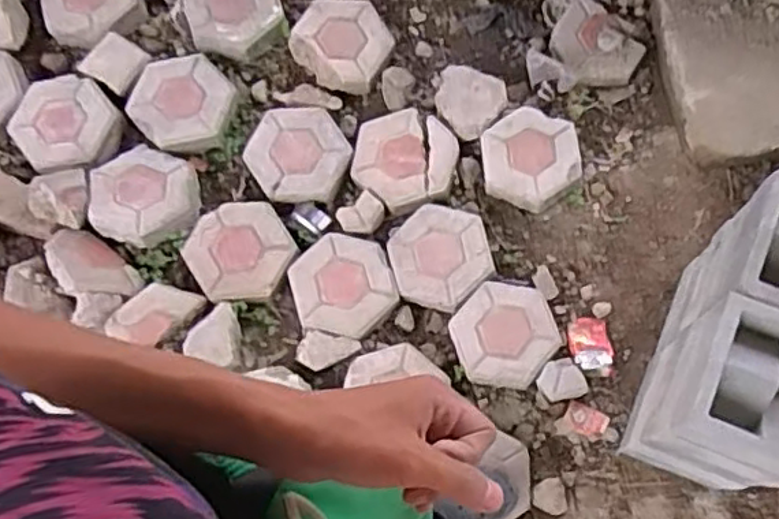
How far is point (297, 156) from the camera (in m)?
1.518
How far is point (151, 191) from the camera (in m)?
1.474
